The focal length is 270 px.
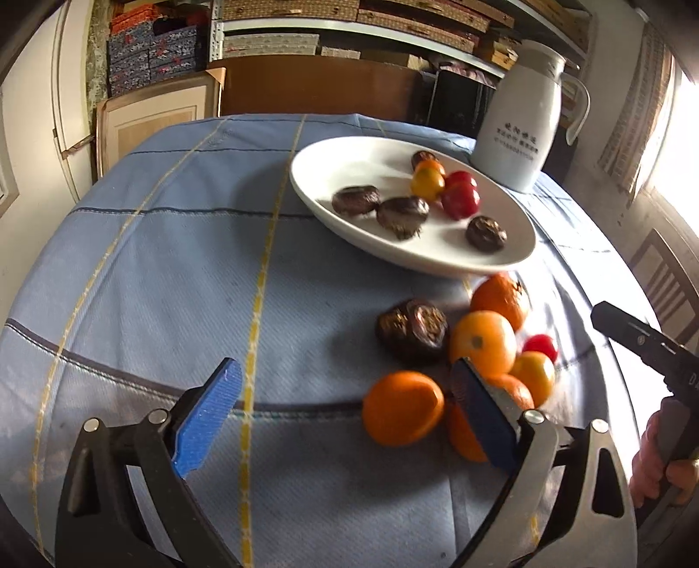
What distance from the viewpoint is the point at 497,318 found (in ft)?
0.446

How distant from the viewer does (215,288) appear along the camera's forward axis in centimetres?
16.7

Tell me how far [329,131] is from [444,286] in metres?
0.364

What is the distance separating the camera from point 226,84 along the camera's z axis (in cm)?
77.6

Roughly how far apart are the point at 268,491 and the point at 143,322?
129 millimetres

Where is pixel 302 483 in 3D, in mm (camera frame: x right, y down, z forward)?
(-20, 92, 100)

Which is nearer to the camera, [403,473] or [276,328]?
[403,473]

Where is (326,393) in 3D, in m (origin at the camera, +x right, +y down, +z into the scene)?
(-0.010, 0.056, 0.134)

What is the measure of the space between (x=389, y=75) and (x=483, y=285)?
1.120 meters

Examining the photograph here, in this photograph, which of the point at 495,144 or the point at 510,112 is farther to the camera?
the point at 495,144

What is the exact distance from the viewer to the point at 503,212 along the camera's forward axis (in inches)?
10.54

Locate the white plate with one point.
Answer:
[516,258]

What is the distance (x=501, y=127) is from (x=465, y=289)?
0.353 m

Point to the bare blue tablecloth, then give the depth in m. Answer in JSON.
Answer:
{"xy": [166, 271], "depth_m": 0.169}

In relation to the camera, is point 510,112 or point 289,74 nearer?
point 510,112

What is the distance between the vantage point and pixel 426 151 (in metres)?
0.314

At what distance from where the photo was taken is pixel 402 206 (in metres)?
0.192

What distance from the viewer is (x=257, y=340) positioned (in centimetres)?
14.8

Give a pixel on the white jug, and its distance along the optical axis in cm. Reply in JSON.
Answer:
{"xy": [520, 127], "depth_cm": 31.8}

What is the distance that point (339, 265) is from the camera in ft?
0.649
